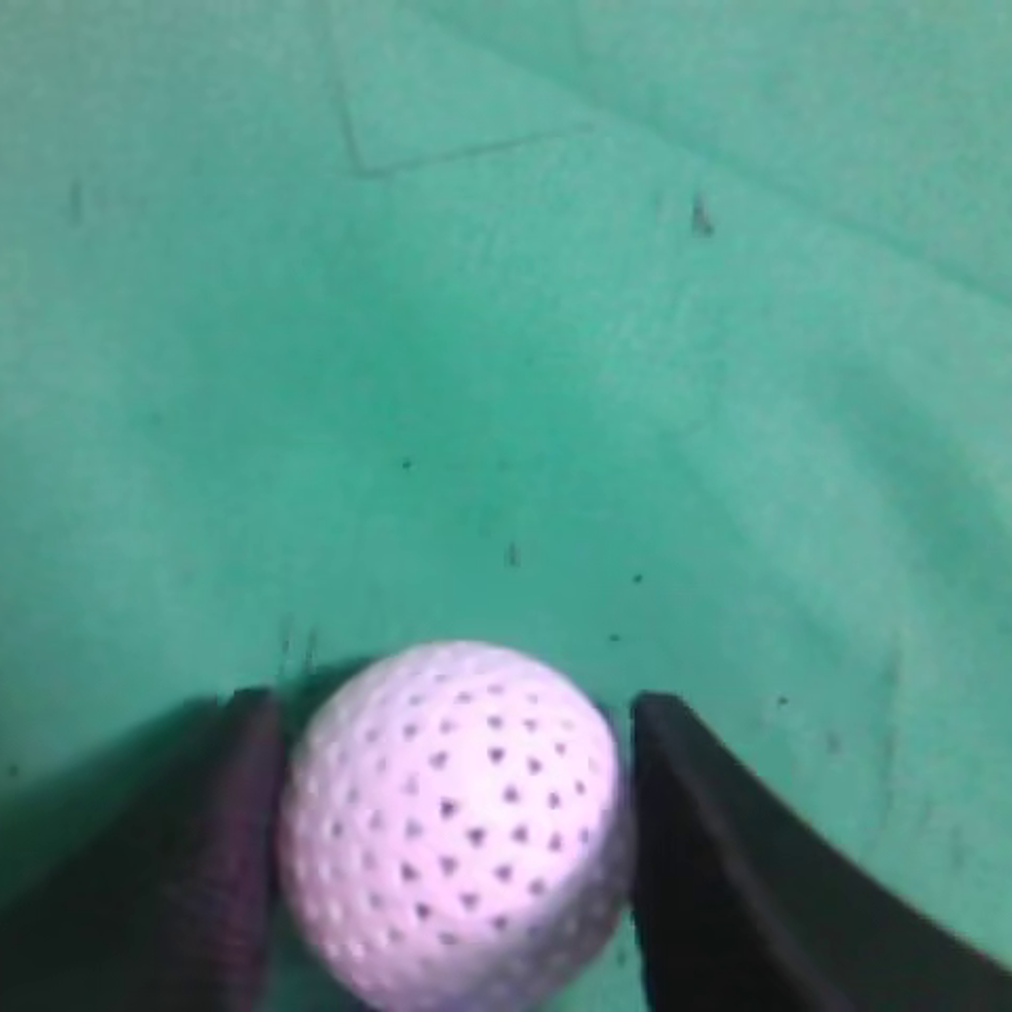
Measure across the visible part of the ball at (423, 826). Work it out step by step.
True size ~ 3.5 cm
Edge pixels: (283, 826), (629, 826)
Apparent size = 629 - 283 = 346 px
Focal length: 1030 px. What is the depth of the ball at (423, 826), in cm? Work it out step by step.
Distance from the camera = focal length * true size / apparent size = 1030 * 3.5 / 346 = 10.4 cm
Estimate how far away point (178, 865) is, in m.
0.079
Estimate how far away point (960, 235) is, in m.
0.131
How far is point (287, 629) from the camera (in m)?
0.132
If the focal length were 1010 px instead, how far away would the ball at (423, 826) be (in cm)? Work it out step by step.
Distance from the camera = focal length * true size / apparent size = 1010 * 3.5 / 346 = 10.2 cm
